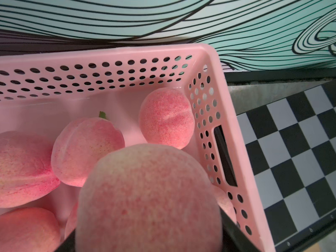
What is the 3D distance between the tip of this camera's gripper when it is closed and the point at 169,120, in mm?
88

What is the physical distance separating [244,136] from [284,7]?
0.162 meters

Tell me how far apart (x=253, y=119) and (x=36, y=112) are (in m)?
0.313

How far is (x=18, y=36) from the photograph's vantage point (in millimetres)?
152

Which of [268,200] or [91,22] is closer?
[91,22]

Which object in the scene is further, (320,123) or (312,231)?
(320,123)

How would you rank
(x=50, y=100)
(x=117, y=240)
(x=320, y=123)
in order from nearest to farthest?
(x=117, y=240)
(x=50, y=100)
(x=320, y=123)

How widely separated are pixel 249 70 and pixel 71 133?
0.340m

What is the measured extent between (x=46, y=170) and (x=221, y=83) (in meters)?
0.211

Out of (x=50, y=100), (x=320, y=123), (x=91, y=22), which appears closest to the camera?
(x=91, y=22)

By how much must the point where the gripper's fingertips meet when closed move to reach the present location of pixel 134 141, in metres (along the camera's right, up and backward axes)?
(-0.042, 0.030, -0.113)

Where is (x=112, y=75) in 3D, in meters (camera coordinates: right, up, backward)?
(-0.072, 0.061, -0.177)

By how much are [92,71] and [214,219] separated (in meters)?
0.178

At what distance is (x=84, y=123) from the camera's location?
144mm

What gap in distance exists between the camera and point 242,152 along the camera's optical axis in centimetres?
15.5

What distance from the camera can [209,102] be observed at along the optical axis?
0.184 metres

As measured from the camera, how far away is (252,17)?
0.202 meters

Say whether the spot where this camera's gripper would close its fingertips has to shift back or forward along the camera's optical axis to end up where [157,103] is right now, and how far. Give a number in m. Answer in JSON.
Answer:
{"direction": "forward", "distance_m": 0.068}

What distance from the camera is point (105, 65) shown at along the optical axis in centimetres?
15.9

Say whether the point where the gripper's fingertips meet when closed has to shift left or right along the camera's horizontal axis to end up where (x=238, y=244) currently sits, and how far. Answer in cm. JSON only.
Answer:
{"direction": "right", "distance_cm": 3.6}

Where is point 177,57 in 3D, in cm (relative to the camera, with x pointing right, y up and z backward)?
(1.1, 8.2, -18.5)

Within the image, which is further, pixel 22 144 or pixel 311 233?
pixel 311 233

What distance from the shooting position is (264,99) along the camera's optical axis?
282mm

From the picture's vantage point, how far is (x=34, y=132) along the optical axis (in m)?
0.179

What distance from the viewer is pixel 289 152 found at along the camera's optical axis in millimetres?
222

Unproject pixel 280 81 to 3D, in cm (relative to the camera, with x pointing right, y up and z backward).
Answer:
(23.7, 8.8, -32.7)

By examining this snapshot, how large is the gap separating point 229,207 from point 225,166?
4.2 centimetres
